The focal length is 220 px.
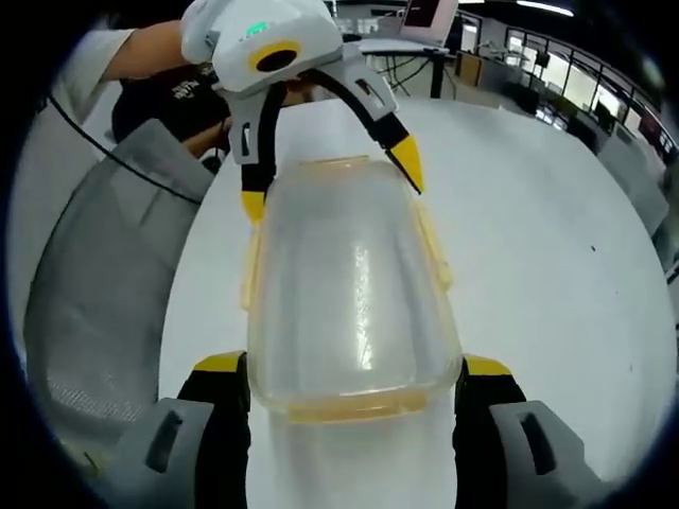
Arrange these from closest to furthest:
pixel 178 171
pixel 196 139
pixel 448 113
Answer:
1. pixel 178 171
2. pixel 448 113
3. pixel 196 139

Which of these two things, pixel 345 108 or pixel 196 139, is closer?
pixel 345 108

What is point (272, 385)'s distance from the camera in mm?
84

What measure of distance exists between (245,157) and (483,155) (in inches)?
13.90

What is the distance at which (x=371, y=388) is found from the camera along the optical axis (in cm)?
7.9

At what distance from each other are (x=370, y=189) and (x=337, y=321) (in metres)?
0.088

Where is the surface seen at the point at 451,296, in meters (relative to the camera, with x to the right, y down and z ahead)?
(0.091, 0.033, 0.180)

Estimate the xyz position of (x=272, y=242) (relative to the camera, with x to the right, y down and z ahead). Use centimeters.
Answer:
(-4.4, -0.9, 12.6)

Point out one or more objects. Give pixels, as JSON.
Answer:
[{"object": "grey chair", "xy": [106, 276]}]

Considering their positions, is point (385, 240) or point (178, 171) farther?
point (178, 171)

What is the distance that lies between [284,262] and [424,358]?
0.274ft

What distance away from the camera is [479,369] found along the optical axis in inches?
3.12

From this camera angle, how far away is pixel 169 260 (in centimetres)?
23.4

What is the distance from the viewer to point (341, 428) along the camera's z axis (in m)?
0.132

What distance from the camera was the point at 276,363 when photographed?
88mm

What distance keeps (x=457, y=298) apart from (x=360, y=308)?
12.2 centimetres

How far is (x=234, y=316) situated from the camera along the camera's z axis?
18.5 centimetres

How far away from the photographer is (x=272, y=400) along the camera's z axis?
8.3cm
